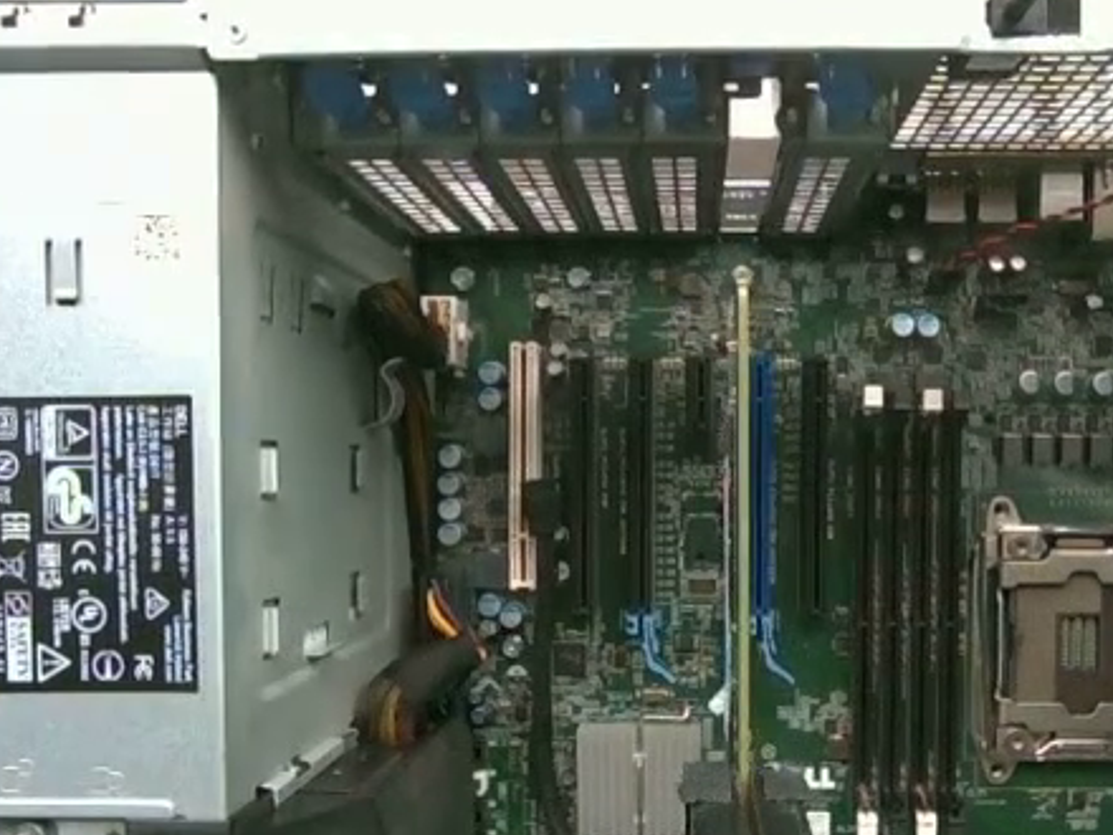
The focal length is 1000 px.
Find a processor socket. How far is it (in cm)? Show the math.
Position in the image: (1086, 603)
Edge pixels: (1082, 527), (1082, 760)
Size in pixels = 760 - 527 = 233 px
True size ≈ 8.3 cm
Distance from the camera = focal length · true size / size in pixels = 1000 · 8.3 / 233 = 35.6 cm
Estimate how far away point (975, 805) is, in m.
0.36
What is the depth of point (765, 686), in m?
0.36
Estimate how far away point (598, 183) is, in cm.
28.8
